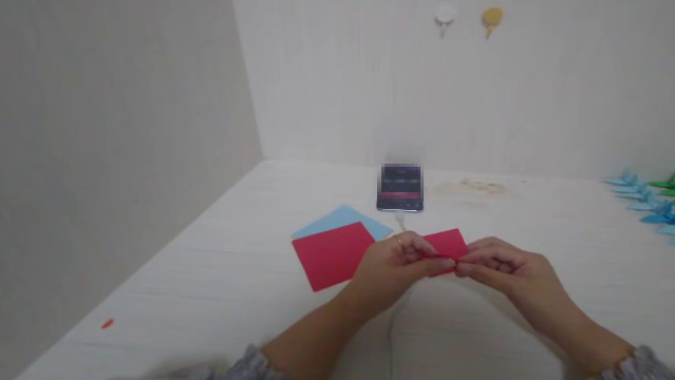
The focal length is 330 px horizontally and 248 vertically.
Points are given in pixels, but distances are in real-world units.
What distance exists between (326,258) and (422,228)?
0.488 feet

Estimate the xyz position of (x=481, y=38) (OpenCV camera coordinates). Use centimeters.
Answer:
(22.3, -30.6, 43.0)

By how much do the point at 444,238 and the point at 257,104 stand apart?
0.472m

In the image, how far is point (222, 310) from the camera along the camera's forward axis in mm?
418

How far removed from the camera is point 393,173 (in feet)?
2.037

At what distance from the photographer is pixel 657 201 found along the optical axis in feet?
1.646

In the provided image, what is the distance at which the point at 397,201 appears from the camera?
21.93 inches

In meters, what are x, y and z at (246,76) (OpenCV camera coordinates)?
(-0.164, -0.271, 0.581)

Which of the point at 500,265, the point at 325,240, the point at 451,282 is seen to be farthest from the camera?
the point at 325,240

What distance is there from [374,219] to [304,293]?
161 millimetres

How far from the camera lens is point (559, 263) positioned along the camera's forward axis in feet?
1.422

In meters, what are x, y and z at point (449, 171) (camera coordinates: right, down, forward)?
(0.229, -0.048, 0.652)

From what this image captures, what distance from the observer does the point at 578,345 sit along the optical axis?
297 mm

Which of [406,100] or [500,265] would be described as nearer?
[500,265]

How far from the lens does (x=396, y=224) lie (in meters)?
0.515

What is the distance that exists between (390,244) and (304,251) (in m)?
0.169

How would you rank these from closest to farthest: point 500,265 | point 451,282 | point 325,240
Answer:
point 500,265 → point 451,282 → point 325,240

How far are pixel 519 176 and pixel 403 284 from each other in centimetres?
43.4

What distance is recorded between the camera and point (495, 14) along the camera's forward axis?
0.396 meters

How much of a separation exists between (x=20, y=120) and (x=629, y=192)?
1019 mm

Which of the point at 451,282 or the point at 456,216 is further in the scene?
the point at 456,216

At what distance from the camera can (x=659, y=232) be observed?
1.529ft

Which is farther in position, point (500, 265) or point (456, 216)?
point (456, 216)
